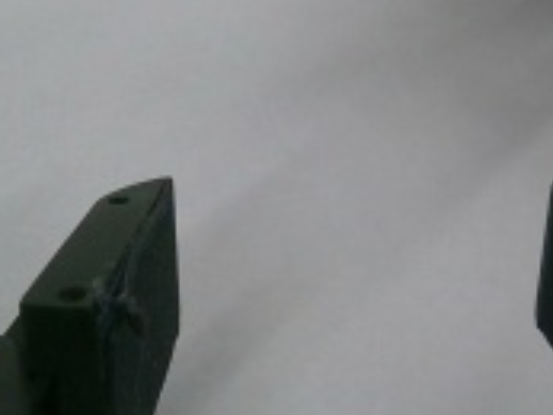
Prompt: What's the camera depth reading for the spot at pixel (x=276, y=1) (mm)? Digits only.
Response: 208

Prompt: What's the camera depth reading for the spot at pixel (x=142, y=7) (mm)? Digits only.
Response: 189

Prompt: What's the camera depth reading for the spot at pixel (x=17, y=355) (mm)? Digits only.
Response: 69

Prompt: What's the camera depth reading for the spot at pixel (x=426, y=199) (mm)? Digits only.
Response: 187

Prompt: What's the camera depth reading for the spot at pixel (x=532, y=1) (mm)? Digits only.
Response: 254

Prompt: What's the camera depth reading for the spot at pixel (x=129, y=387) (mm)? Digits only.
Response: 78

